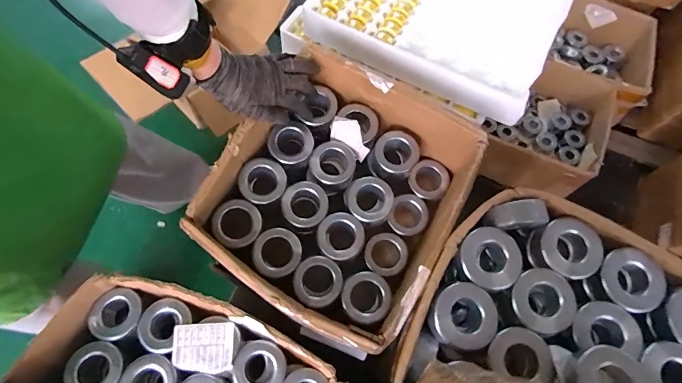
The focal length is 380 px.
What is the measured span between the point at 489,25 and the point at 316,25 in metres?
0.318

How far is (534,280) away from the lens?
1.576ft

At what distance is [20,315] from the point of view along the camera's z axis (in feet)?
1.857

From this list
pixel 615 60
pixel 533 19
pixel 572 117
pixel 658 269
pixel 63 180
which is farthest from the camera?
pixel 615 60

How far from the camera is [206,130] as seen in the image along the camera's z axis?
128.7 centimetres

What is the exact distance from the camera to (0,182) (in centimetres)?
48.6

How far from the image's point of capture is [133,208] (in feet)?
3.685

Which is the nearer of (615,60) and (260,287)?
(260,287)

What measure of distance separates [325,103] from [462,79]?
226mm

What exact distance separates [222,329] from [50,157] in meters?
0.364

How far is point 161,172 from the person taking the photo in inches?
31.61

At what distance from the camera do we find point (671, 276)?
484 mm

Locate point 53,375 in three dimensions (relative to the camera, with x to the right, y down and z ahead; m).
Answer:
(-0.325, 0.208, 0.426)

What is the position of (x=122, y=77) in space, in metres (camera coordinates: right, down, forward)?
(-0.672, -0.350, 1.159)

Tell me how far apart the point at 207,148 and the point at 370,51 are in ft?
2.670

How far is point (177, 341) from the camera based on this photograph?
1.463 feet

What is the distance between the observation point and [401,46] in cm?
63.3

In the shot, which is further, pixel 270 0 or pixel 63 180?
pixel 270 0

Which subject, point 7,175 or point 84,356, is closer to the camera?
point 84,356

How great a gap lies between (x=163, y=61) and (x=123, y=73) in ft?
3.026

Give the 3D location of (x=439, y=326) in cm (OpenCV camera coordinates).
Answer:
(11.8, 16.1, 44.9)

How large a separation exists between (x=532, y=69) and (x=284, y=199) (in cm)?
46.9

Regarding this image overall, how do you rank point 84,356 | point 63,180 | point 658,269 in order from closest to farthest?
1. point 84,356
2. point 658,269
3. point 63,180
